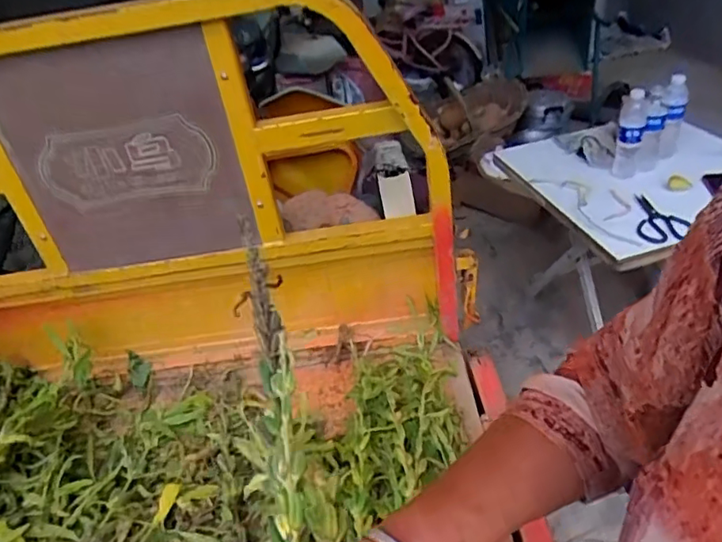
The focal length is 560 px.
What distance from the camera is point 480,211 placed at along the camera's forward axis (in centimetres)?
224.7

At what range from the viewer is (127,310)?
39.46 inches

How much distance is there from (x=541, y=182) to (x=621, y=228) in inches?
9.78

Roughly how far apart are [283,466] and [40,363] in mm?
852

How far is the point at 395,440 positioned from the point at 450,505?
45.1 cm

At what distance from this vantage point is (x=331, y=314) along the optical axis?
103.1 centimetres

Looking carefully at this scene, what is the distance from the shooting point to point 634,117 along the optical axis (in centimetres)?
135.9

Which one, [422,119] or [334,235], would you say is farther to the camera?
[334,235]

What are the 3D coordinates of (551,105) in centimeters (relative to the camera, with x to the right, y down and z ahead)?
(92.4, -80.1, 272.0)

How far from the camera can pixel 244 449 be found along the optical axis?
88.8 centimetres

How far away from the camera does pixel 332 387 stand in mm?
978

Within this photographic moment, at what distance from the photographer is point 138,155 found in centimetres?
82.5

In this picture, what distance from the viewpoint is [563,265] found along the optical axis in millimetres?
1688

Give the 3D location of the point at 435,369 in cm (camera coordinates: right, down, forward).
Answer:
(13.0, 17.1, 97.0)

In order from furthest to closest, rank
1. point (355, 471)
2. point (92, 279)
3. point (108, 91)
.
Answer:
point (92, 279) > point (108, 91) > point (355, 471)

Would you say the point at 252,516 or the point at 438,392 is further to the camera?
the point at 438,392

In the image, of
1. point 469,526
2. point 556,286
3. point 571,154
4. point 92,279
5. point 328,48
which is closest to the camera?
point 469,526

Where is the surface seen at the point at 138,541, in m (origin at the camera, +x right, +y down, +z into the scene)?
(-0.306, 0.371, 0.768)

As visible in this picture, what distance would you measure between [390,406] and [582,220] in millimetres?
743

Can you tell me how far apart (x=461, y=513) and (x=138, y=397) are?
834 millimetres

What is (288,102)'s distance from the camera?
1500 millimetres

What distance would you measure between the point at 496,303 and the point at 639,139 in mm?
797

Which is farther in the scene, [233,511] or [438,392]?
[438,392]
